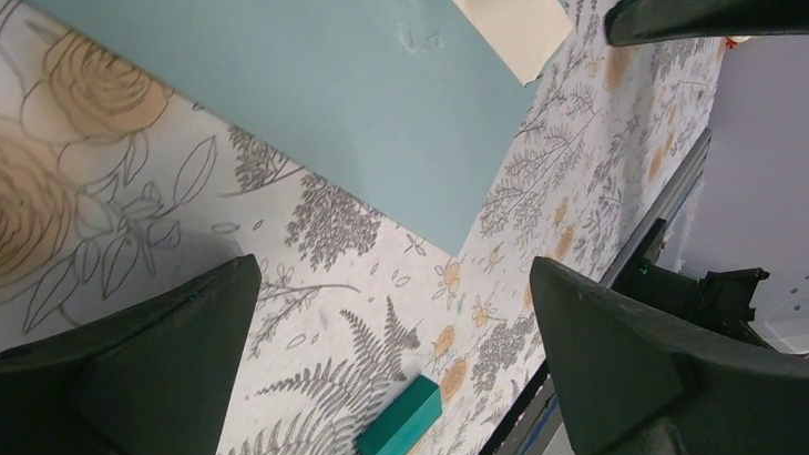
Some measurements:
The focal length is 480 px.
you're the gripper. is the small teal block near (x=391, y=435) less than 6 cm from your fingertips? No
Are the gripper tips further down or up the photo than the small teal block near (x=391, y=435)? Up
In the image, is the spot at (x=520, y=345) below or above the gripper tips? Below
